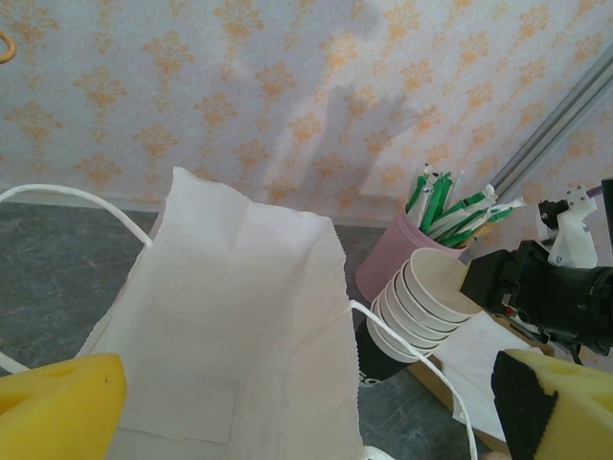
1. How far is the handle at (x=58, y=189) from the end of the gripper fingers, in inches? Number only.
6.9
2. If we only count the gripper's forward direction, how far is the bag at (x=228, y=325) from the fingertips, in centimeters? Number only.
20.5
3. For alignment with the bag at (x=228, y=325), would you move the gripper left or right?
left
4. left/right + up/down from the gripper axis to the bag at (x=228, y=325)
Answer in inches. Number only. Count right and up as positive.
(-2.8, -6.2)
